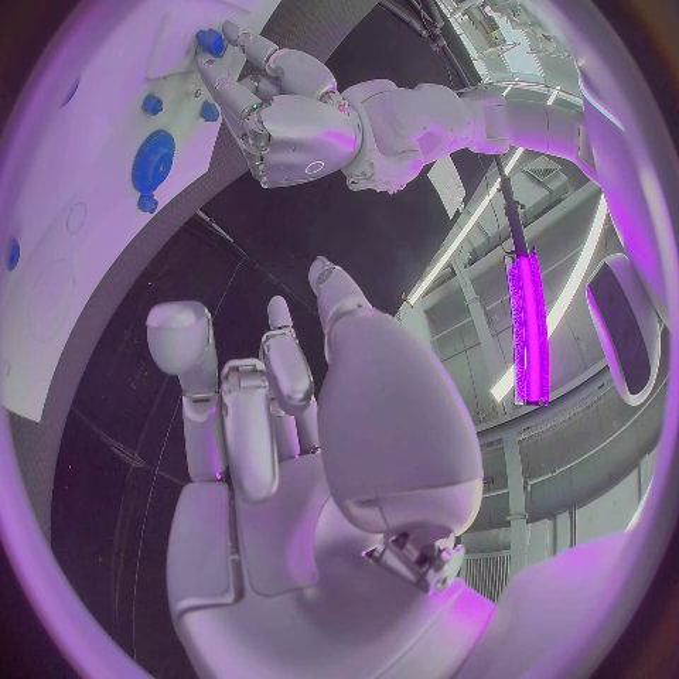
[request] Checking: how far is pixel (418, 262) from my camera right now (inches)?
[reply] Approximately 43.6 inches.
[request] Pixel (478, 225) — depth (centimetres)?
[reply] Approximately 218.2 centimetres.
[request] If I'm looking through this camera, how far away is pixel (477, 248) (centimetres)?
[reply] Approximately 231.4 centimetres.
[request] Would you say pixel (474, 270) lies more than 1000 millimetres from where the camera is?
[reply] Yes.
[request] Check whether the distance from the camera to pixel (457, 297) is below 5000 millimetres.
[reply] Yes.
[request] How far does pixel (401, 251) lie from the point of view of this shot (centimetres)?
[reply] Approximately 105.1 centimetres.
